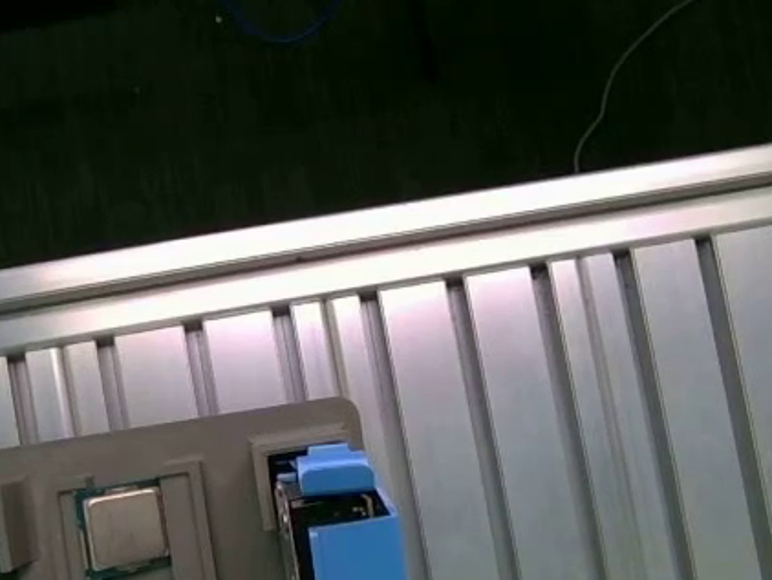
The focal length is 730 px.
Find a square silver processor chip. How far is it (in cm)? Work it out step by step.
Location: (123, 518)
Edges: (119, 490), (129, 568)
Size in the image = √((129 - 119)² + (568 - 490)²) = 79 px
Real size ≈ 3.3 cm
Depth = focal length · real size / size in the image = 730 · 3.3 / 79 = 30.5 cm
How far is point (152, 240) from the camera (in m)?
1.115
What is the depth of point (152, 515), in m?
0.303
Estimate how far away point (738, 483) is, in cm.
32.7
